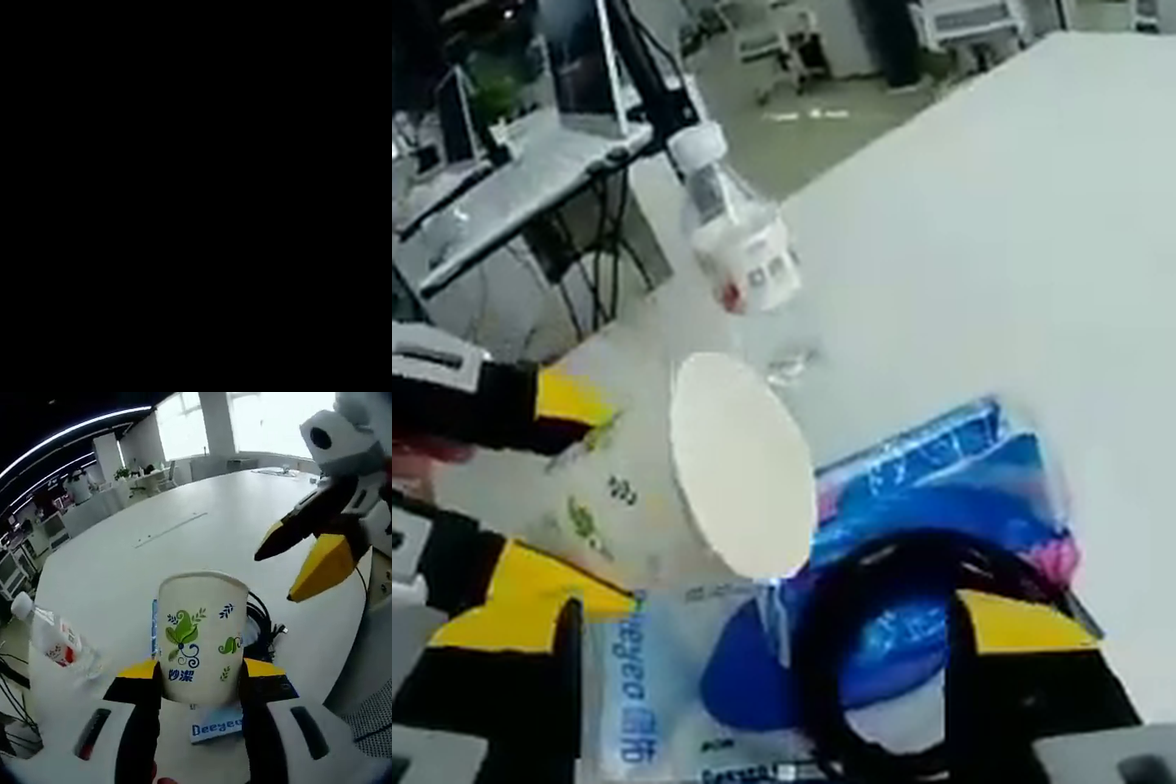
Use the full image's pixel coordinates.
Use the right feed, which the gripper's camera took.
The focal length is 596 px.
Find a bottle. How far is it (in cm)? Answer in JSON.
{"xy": [737, 241], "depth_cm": 34.0}
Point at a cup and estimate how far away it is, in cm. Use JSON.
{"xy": [677, 481], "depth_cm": 14.4}
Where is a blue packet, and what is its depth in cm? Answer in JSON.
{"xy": [914, 515], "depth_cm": 23.8}
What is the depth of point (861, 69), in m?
3.79
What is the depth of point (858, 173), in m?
0.66
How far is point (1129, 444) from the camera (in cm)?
25.5
